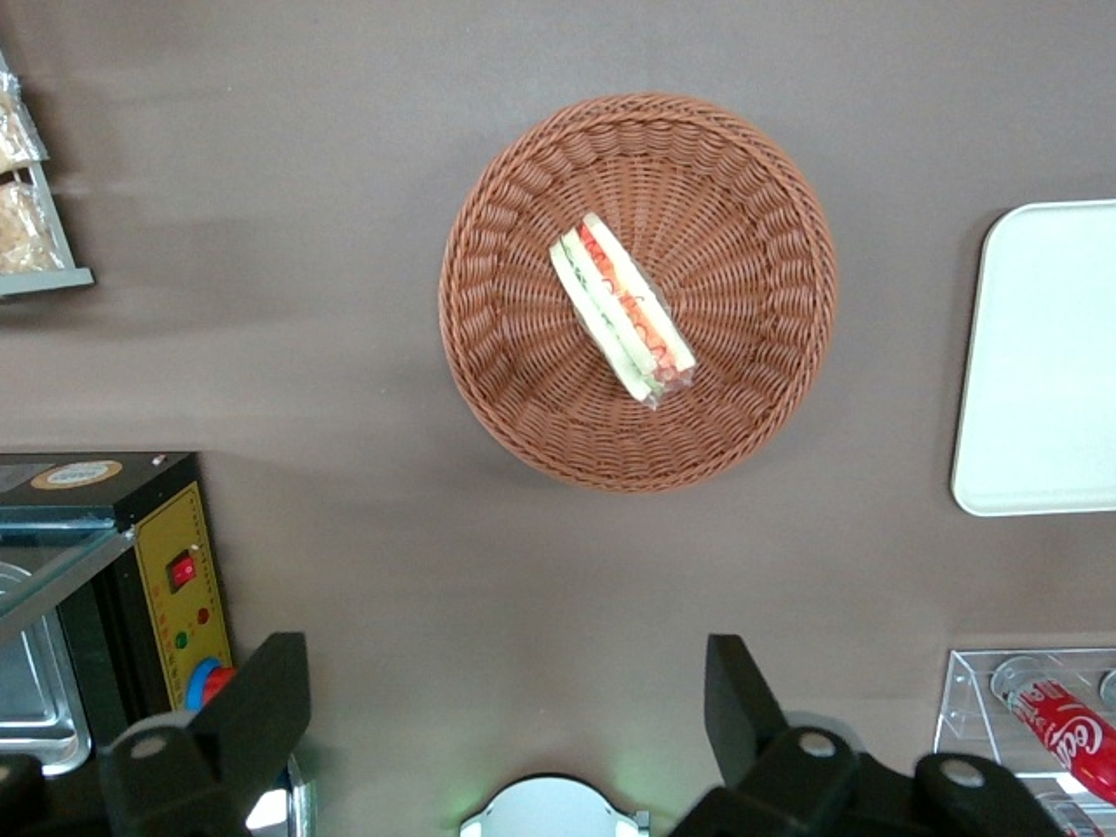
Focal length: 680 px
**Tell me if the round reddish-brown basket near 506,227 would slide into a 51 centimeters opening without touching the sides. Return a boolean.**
true

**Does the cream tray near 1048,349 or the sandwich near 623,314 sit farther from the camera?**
cream tray

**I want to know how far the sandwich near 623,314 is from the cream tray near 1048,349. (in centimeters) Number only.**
38.1

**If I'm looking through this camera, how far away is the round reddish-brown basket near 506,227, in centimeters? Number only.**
51.5

